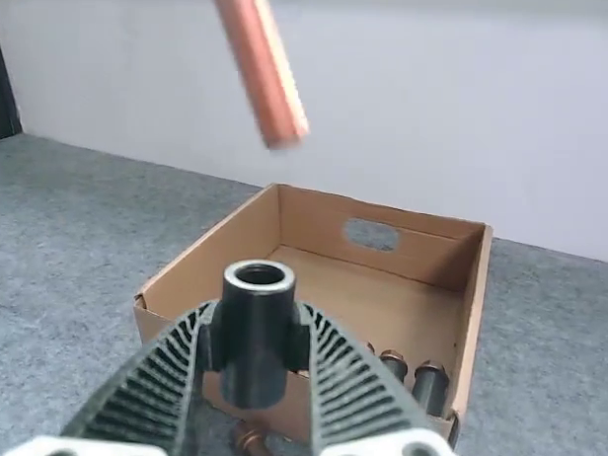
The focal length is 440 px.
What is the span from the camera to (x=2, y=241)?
0.427 m

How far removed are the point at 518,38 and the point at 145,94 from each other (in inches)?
16.69

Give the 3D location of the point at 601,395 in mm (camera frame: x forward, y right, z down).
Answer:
(292, 197, 111)

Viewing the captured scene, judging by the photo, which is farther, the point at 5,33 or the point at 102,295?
the point at 5,33

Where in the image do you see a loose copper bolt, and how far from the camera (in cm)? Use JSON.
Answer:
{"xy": [249, 444], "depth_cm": 24.0}

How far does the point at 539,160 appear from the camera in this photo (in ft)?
1.382

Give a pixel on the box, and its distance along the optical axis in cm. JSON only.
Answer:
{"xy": [419, 252], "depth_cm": 38.1}

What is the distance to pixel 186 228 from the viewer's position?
0.462 m

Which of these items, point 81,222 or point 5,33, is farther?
point 5,33

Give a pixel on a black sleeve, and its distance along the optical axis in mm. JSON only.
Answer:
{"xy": [255, 332], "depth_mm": 109}

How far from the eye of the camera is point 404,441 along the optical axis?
75 millimetres

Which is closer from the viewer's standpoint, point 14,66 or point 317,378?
point 317,378

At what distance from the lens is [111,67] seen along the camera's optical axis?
22.29 inches

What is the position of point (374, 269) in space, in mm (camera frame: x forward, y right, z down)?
(405, 64, 38)

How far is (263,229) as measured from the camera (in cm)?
38.7

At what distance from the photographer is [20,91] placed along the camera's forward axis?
25.51 inches

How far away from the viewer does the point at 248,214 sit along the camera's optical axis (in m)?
0.357

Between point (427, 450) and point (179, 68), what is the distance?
533 mm

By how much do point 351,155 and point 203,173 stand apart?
0.205m

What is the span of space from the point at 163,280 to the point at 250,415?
93mm
